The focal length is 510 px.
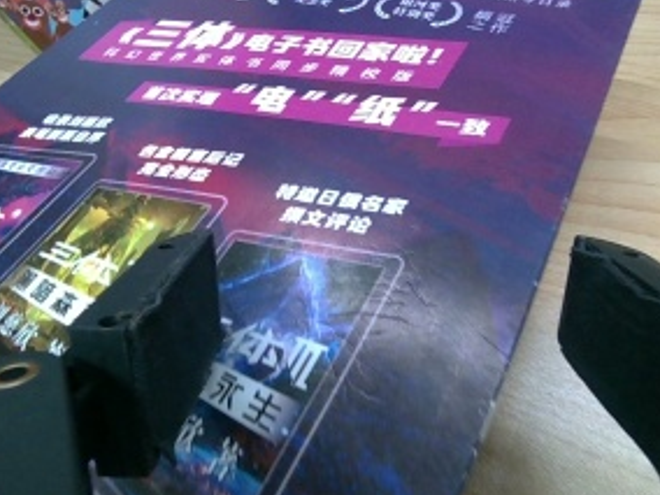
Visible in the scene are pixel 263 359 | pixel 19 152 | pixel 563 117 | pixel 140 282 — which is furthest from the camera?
pixel 19 152

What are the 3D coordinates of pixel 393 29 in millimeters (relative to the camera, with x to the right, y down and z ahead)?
(21, -70, 160)

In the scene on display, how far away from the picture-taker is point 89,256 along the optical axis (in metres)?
0.125

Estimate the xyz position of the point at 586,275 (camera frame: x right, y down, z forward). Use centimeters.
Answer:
(4.4, 0.5, 8.5)

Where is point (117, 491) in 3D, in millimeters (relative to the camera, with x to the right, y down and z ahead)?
(-33, 38, 80)

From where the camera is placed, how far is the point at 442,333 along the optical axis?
0.097 meters

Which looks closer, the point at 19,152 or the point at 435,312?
the point at 435,312

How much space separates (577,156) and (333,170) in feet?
0.197

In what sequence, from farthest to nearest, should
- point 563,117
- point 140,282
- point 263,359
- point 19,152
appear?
point 19,152 > point 563,117 > point 263,359 > point 140,282

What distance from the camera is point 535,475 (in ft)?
0.388

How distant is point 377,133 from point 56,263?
0.087 metres

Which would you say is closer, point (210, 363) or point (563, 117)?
point (210, 363)

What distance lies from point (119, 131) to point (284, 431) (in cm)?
10.5

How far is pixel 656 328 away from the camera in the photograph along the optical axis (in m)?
0.069

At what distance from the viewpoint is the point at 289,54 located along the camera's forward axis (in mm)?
160

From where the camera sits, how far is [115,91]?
0.165 metres

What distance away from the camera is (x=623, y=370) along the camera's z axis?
7.7 cm

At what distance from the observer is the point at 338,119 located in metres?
0.138

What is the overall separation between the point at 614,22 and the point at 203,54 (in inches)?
5.15

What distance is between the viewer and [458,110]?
0.134 metres

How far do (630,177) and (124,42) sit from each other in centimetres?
18.2

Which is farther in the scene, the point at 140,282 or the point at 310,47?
the point at 310,47

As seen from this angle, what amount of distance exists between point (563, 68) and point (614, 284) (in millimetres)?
88
